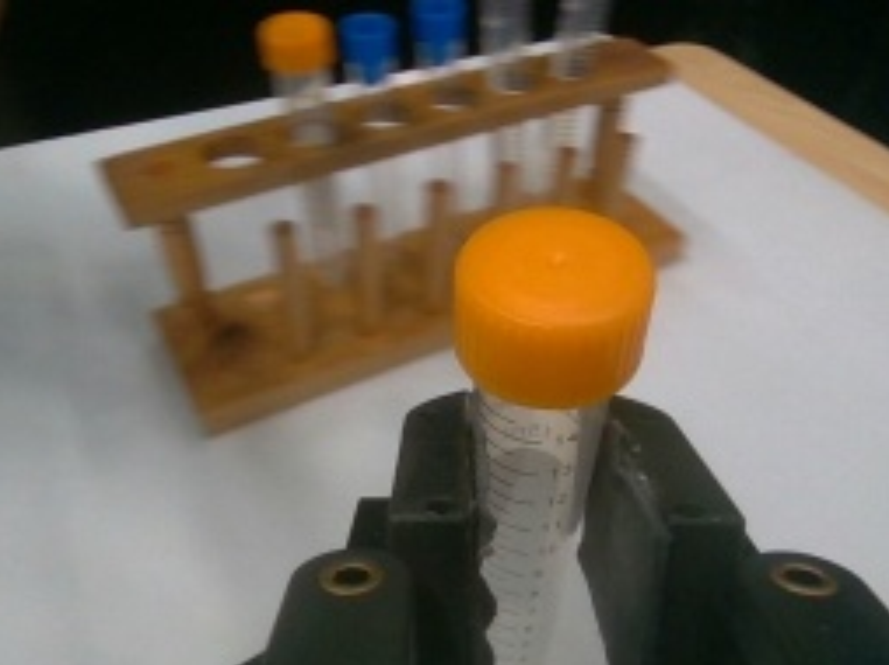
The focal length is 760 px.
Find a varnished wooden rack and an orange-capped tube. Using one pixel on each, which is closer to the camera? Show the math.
Varnished wooden rack: at (292, 334), depth ~ 29.5 cm
Orange-capped tube: at (554, 271), depth ~ 6.2 cm
Depths: 6.2 < 29.5
Closer to the camera: orange-capped tube
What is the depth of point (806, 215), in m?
0.406
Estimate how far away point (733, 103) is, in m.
0.538
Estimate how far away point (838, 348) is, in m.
0.336
